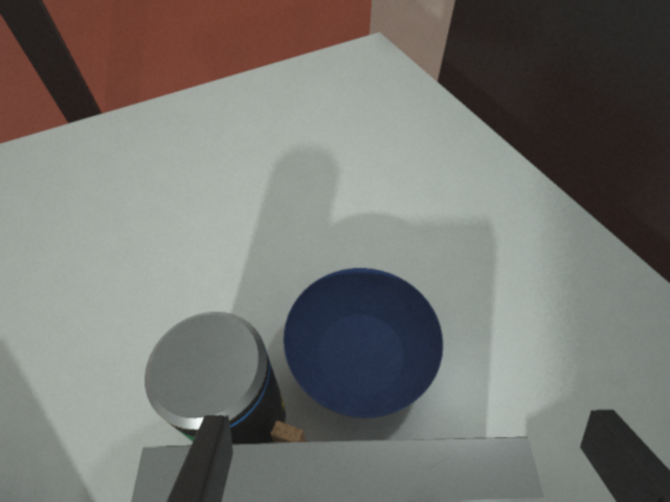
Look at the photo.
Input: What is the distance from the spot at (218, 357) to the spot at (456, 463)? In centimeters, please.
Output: Approximately 13.6cm.
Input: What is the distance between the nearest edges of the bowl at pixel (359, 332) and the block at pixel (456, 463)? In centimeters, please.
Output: Approximately 2.7cm.
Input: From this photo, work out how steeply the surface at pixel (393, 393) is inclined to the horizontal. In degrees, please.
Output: Approximately 45 deg.
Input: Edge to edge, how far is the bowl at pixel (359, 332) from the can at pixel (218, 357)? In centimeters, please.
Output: Approximately 1.2cm.
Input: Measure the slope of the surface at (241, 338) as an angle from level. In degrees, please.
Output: Approximately 0 deg.
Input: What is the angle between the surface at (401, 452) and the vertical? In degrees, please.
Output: Approximately 90 deg.
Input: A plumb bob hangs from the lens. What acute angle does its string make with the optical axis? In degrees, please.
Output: Approximately 35 deg.
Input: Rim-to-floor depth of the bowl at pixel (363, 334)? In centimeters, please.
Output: Approximately 3.6cm.
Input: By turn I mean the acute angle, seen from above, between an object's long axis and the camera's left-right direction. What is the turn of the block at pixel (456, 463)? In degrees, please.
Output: Approximately 1 deg.
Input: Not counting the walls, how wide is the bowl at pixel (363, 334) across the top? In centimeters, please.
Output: Approximately 11.9cm.
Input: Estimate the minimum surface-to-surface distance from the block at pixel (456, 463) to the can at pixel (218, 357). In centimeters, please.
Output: Approximately 0.5cm.
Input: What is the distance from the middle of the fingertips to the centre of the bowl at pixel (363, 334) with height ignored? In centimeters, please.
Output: Approximately 11.0cm.
